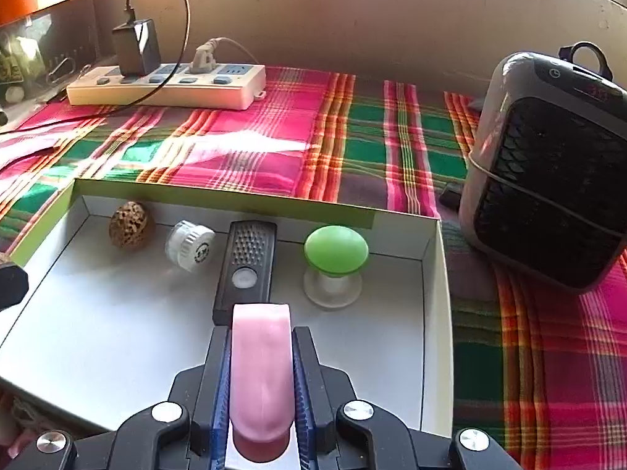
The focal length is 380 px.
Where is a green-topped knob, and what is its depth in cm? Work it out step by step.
Location: (336, 250)
Edge pixels: (308, 236), (364, 264)
Apparent size = sqrt((364 - 308)^2 + (264 - 236)^2) = 63 px
Real size ≈ 3.2 cm
Distance = focal length * real size / apparent size = 380 * 3.2 / 63 = 19.3 cm
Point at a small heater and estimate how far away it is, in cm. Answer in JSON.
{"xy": [566, 161], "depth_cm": 14.3}
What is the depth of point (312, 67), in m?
0.504
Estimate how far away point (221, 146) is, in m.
0.316
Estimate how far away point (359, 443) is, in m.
0.070
